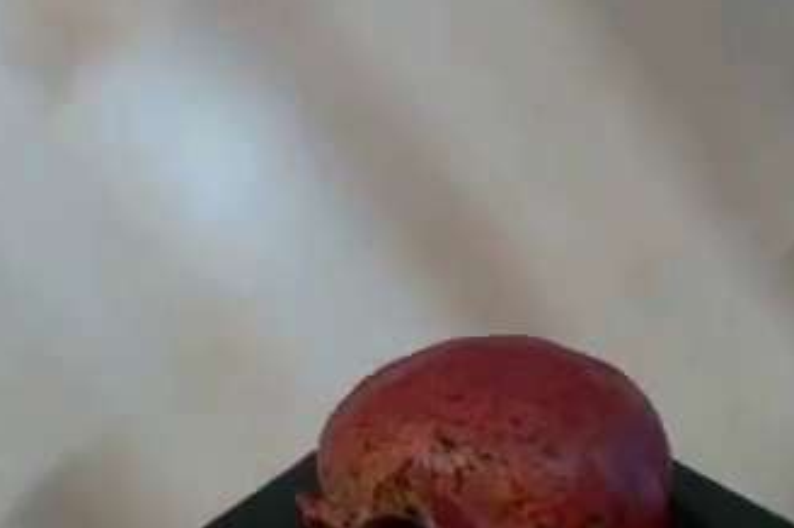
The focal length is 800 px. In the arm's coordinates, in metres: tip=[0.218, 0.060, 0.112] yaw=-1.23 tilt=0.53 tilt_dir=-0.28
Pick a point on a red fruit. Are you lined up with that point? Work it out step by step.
Red fruit: pixel (482, 514)
Going straight down, the gripper lands at: (489, 486)
Gap right in the picture ≈ -0.014 m
Gap up in the picture ≈ 0.001 m
Picture right, in the arm's axes = (cos(yaw), sin(yaw)) = (cos(-1.23), sin(-1.23)) = (0.334, -0.942)
Picture up, in the arm's axes = (-sin(yaw), cos(yaw)) = (0.942, 0.334)
Move = gap right × picture right + gap up × picture up = -0.014 × (0.334, -0.942) + 0.001 × (0.942, 0.334) = (-0.004, 0.014) m
Goal = tip + move = (0.218, 0.060) + (-0.004, 0.014) = (0.214, 0.074) m
Length of the move = √((-0.004)² + 0.014²) = 0.015 m
Lined up (within 0.02 m)? 0.015 < 0.02, so yes
